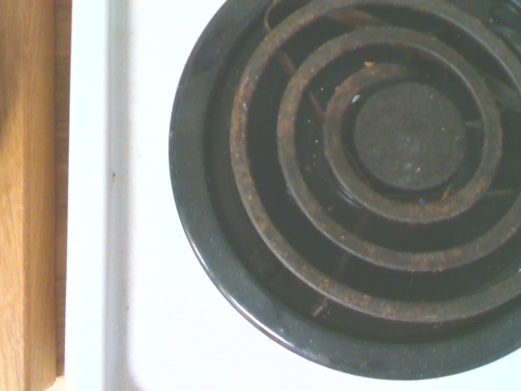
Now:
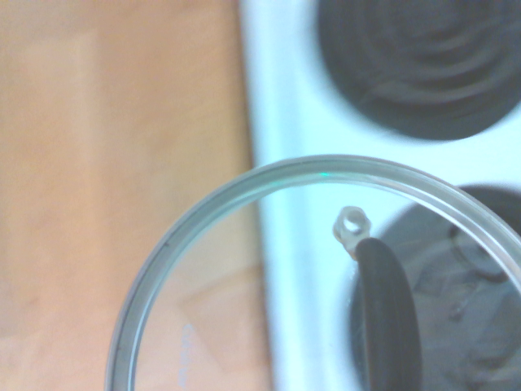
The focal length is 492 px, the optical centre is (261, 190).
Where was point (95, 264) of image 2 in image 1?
out of view
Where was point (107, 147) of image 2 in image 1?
out of view
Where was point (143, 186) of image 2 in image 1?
out of view
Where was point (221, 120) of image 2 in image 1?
out of view
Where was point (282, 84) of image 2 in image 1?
out of view
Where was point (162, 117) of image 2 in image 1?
out of view
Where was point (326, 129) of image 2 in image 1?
out of view
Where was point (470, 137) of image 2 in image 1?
out of view
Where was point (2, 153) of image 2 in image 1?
out of view
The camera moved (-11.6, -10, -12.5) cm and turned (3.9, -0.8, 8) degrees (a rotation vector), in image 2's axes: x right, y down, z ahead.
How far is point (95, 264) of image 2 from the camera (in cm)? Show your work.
In image 1: out of view, so can't triangulate
Depth ≈ 35.9 cm
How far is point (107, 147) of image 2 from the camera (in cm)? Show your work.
In image 1: out of view, so can't triangulate
Depth ≈ 36.6 cm
